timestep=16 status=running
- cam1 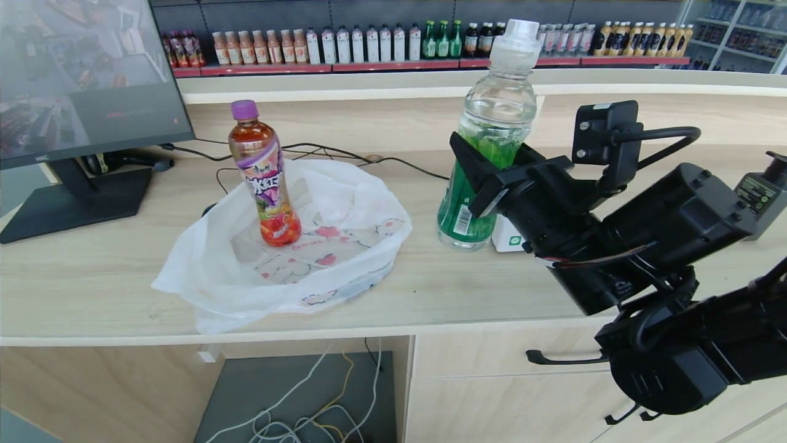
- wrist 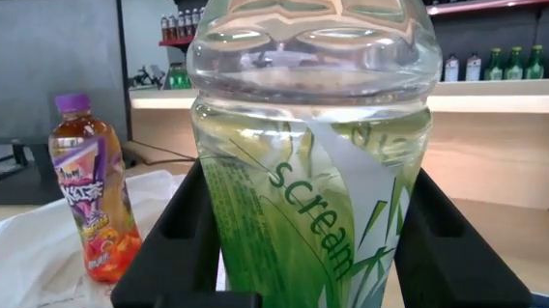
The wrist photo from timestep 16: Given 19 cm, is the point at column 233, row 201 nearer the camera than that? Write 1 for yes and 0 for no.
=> 1
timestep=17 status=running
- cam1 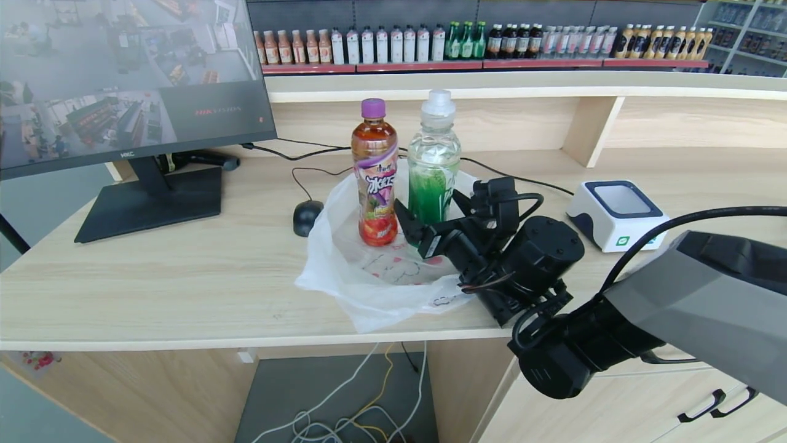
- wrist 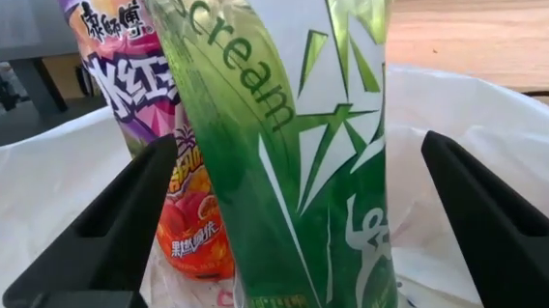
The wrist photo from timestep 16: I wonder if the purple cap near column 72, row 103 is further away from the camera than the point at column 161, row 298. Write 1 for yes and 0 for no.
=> 1
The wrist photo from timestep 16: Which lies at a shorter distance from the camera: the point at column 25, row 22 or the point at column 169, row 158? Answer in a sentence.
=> The point at column 25, row 22 is in front.
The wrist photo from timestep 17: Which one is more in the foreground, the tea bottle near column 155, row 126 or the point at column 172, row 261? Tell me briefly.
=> Closer: the tea bottle near column 155, row 126
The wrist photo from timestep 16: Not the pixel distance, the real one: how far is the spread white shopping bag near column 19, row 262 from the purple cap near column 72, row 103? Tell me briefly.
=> Best guess: 20.0 cm.
